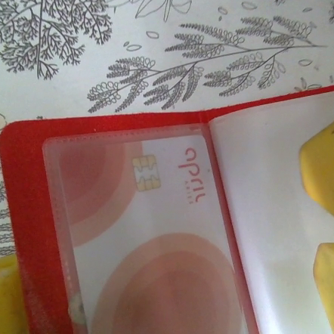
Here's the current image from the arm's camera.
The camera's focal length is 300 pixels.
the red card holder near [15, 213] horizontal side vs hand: Left
